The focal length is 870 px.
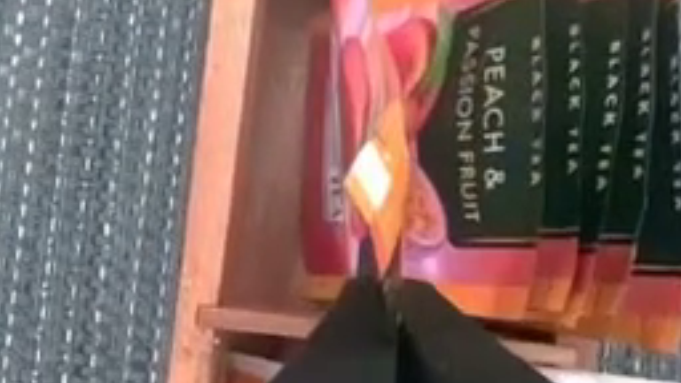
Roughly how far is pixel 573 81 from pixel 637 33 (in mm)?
13

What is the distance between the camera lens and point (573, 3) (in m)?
0.137

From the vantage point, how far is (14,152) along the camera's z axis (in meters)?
0.205

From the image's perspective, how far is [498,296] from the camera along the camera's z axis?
0.134 m

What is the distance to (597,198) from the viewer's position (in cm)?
13.5

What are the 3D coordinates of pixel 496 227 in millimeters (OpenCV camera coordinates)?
(24, 6, 135)

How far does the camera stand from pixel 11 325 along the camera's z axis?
199 mm

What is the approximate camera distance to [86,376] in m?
0.198

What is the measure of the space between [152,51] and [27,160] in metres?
0.040

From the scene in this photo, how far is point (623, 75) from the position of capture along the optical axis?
13.7 centimetres

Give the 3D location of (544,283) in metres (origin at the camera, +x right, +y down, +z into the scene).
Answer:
(0.031, 0.014, 0.134)

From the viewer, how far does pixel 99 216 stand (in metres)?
0.203

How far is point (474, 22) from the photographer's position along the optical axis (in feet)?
0.452

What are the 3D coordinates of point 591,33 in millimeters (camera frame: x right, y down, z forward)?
(39, -25, 137)
